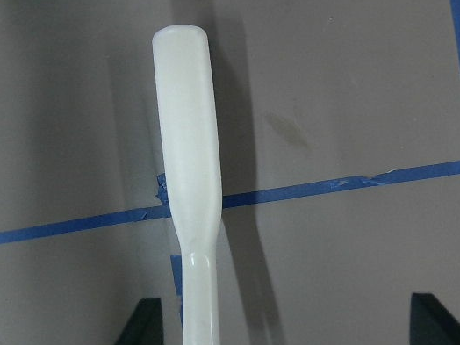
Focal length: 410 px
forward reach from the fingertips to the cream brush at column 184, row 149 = 4.4 in
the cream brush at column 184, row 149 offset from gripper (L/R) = 2.3 in to the left
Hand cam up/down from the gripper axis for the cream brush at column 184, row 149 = up
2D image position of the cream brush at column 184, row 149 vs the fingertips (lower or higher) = higher
